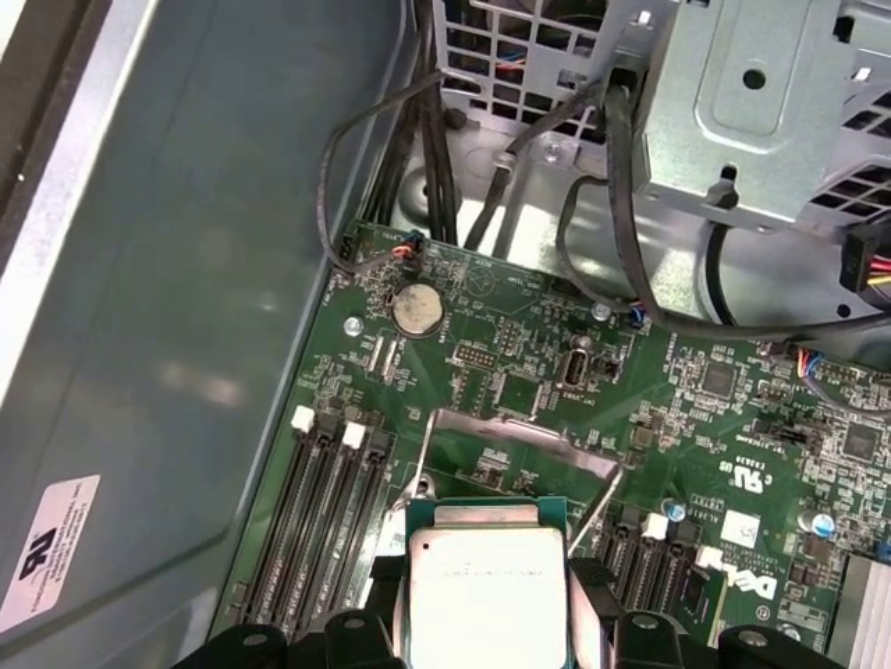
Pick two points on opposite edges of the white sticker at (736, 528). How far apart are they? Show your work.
Physical span ≈ 1.4 cm
Edges: (723, 525), (758, 533)
Span in pixels = √((758 − 723)² + (533 − 525)²) = 36 px
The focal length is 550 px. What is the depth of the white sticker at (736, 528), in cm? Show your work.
Distance = focal length × physical span / span in pixels = 550 × 1.4 / 36 = 21.4 cm
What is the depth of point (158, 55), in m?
0.10
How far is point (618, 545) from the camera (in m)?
0.21
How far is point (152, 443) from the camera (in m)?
0.14
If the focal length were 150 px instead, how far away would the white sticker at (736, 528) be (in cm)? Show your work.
Distance = focal length × physical span / span in pixels = 150 × 1.4 / 36 = 5.8 cm
